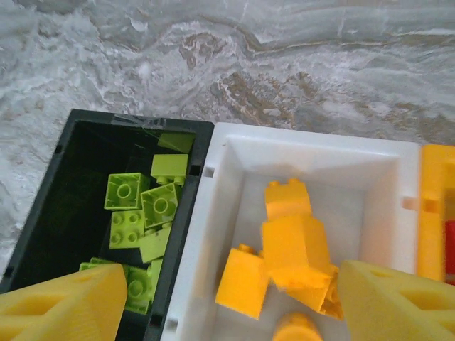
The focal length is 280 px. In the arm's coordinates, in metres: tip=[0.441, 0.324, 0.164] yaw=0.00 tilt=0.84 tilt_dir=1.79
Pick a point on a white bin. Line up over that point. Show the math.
White bin: at (320, 167)
Going straight down, the gripper lands at: (266, 276)
Error right in the image ≈ 0.042 m
Error up in the image ≈ 0.069 m
Image right, in the arm's axes = (cos(yaw), sin(yaw)) = (cos(0.00), sin(0.00)) = (1.000, 0.000)
Image up, in the arm's axes = (-sin(yaw), cos(yaw)) = (0.000, 1.000)
Move = error right × image right + error up × image up = 0.042 × (1.000, 0.000) + 0.069 × (0.000, 1.000) = (0.042, 0.069) m
Goal = tip + move = (0.441, 0.324) + (0.042, 0.069) = (0.483, 0.393) m
Distance to move = √(0.042² + 0.069²) = 0.081 m
Already lined up (within 0.02 m)? 0.081 ≥ 0.02, so no
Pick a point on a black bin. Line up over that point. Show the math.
Black bin: at (67, 153)
Going straight down, the gripper lands at: (266, 276)
Error right in the image ≈ -0.139 m
Error up in the image ≈ 0.090 m
Image right, in the arm's axes = (cos(yaw), sin(yaw)) = (cos(0.00), sin(0.00)) = (1.000, 0.000)
Image up, in the arm's axes = (-sin(yaw), cos(yaw)) = (0.000, 1.000)
Move = error right × image right + error up × image up = -0.139 × (1.000, 0.000) + 0.090 × (0.000, 1.000) = (-0.139, 0.090) m
Goal = tip + move = (0.441, 0.324) + (-0.139, 0.090) = (0.302, 0.414) m
Distance to move = √((-0.139)² + 0.090²) = 0.166 m
Already lined up (within 0.02 m)? 0.166 ≥ 0.02, so no
